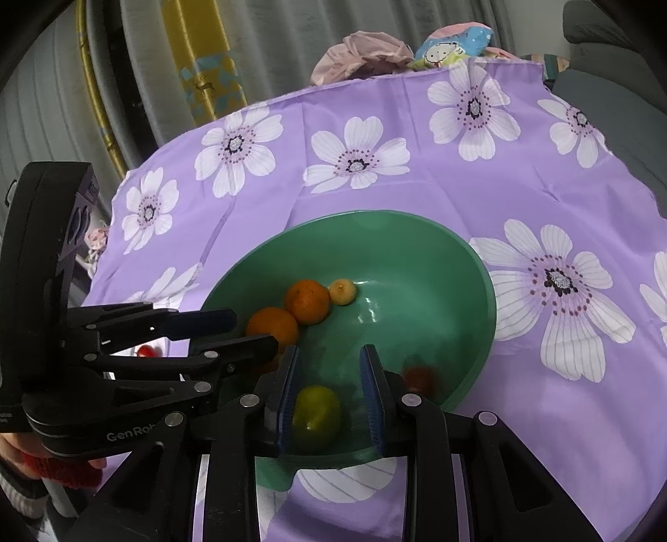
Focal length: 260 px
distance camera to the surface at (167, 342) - 27.5 cm.
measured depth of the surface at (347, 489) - 12.9 cm.
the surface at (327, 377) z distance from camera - 19.9 cm.
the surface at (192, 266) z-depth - 39.3 cm.
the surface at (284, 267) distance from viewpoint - 24.5 cm.
